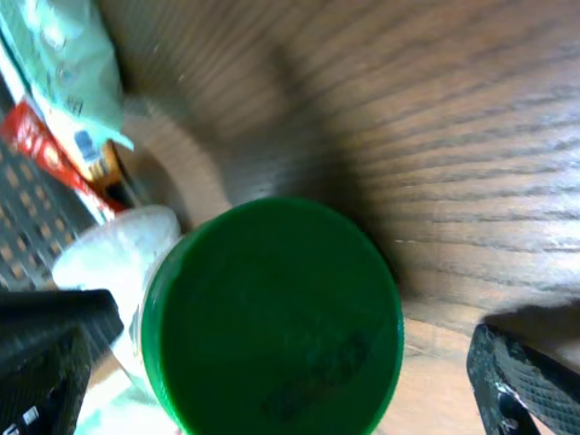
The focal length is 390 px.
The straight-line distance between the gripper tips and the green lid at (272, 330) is 7 millimetres.
